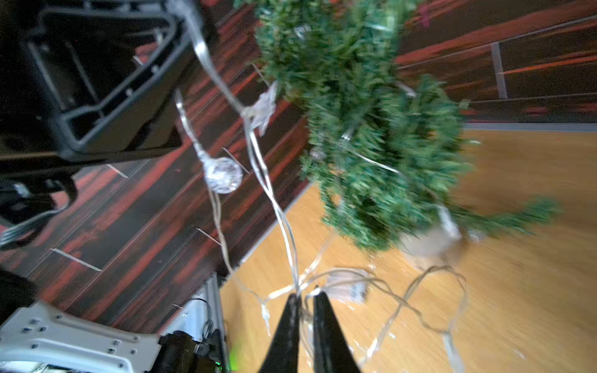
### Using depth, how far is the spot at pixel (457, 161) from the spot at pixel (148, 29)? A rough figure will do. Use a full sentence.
The distance from the spot at pixel (457, 161) to the spot at pixel (148, 29) is 0.20 metres.

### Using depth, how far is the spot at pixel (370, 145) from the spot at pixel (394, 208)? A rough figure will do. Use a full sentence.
The distance from the spot at pixel (370, 145) to the spot at pixel (394, 208) is 0.06 metres.

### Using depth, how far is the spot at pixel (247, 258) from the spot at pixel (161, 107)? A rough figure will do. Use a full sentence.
The distance from the spot at pixel (247, 258) to the spot at pixel (161, 107) is 0.67 metres.

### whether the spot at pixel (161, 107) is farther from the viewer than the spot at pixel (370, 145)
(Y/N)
N

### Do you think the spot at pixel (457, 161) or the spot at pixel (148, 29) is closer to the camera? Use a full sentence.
Measured from the camera, the closer of the spot at pixel (457, 161) and the spot at pixel (148, 29) is the spot at pixel (148, 29).

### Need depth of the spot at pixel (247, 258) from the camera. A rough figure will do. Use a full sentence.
The z-distance from the camera to the spot at pixel (247, 258) is 0.71 metres.

